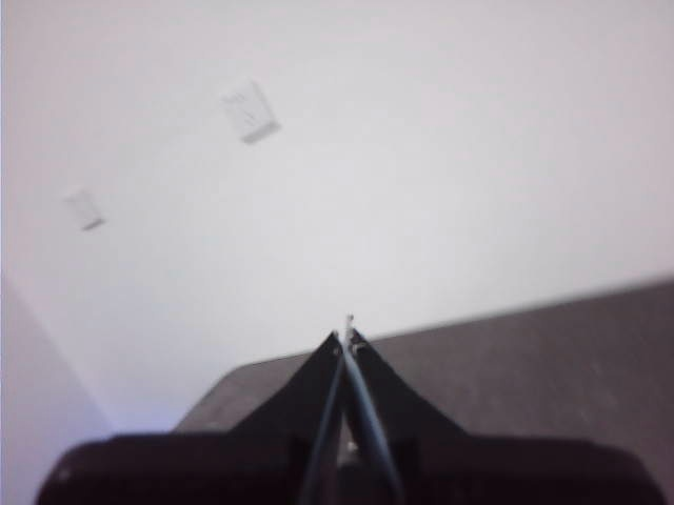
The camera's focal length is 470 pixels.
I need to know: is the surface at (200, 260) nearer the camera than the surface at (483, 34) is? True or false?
false
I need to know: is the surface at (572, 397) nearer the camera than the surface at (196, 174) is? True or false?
true
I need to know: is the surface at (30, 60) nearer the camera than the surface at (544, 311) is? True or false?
false
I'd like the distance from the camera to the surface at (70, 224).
approx. 1.211 metres
